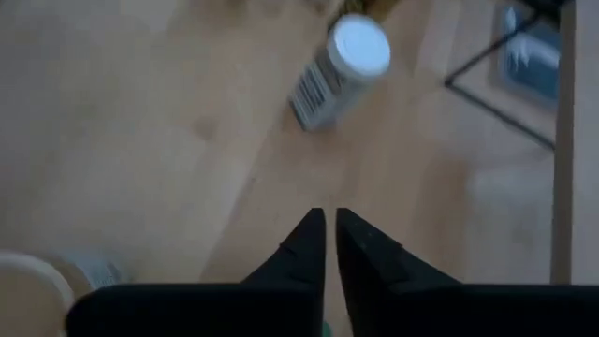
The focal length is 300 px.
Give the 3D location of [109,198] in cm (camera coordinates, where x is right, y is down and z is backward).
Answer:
(-14.9, 2.3, -23.3)

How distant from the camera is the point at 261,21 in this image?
32.1 centimetres

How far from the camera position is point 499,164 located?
1.251 ft

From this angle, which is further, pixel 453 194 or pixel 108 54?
pixel 453 194

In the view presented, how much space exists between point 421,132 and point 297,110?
15.6 cm

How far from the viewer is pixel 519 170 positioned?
391 mm

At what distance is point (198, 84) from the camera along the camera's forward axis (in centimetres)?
28.0

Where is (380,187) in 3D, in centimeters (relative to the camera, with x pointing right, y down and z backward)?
(8.1, 2.0, -31.5)

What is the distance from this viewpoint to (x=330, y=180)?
29.9cm

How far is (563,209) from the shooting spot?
0.189 m

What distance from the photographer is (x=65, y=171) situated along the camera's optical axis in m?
0.228

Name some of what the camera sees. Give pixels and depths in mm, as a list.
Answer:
- white-lidded jar (338,69): 217 mm

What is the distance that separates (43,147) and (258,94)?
0.178 metres

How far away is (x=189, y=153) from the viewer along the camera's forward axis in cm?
26.2

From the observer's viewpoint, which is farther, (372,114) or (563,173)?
(372,114)

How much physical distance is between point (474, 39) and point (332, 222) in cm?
34.9

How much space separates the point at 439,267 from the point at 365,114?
0.586 feet

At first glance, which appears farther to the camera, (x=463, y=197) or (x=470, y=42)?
(x=470, y=42)
